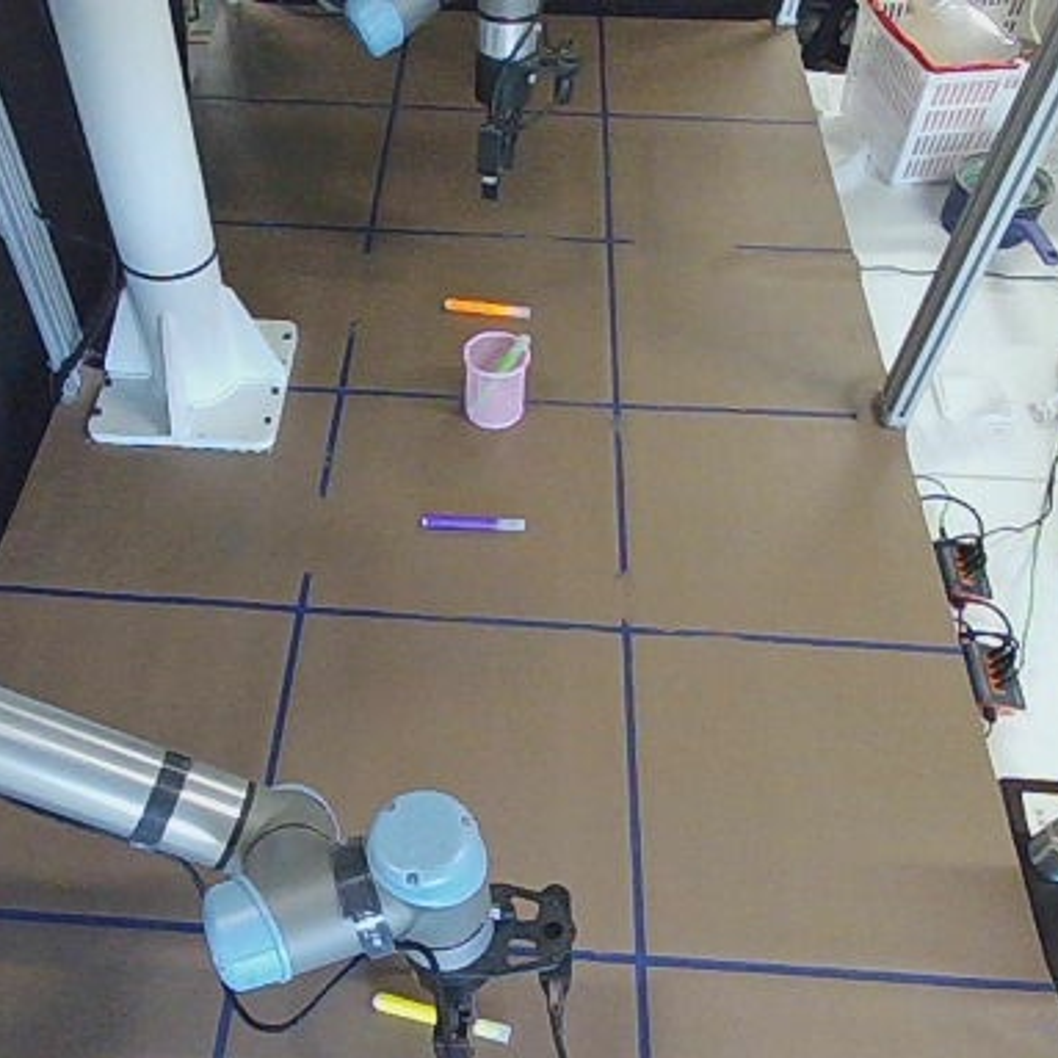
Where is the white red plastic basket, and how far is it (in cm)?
(929, 89), 181.2 cm
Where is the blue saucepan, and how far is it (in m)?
(1031, 230), 1.765 m
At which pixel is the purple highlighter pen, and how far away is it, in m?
(482, 523), 1.329 m
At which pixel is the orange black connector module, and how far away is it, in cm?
(962, 562), 138.5 cm
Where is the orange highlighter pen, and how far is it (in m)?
(465, 305), 1.584 m
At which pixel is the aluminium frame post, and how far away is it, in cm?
(970, 272), 123.3 cm
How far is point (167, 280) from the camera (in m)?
1.283
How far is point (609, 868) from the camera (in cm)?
106.2
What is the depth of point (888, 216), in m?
1.915
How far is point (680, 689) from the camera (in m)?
1.191
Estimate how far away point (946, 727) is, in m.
1.156
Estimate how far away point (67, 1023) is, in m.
0.973
